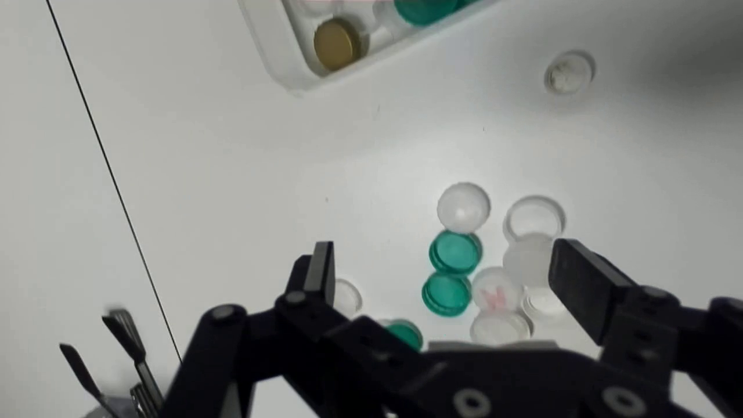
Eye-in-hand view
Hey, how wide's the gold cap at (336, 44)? 3.8cm
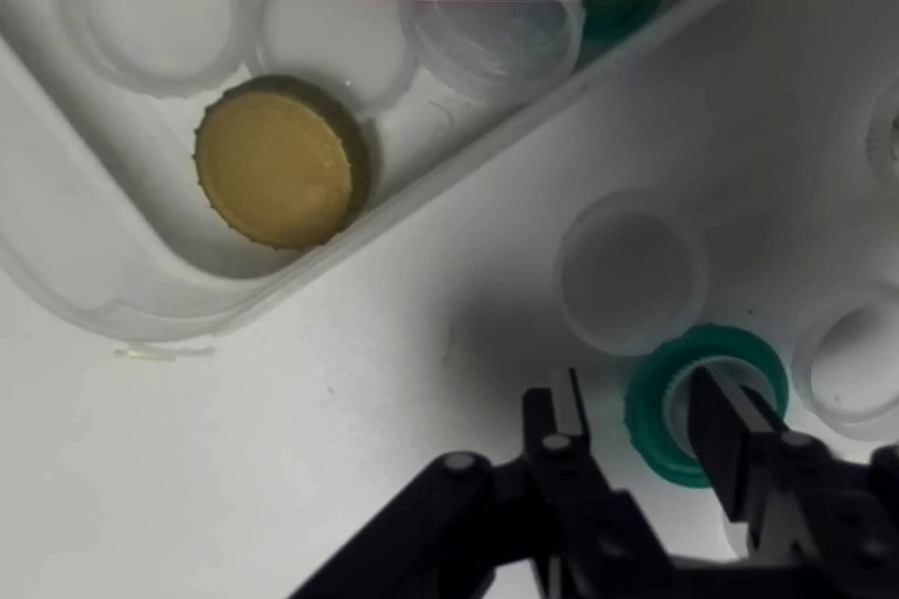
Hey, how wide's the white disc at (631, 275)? 4.1cm
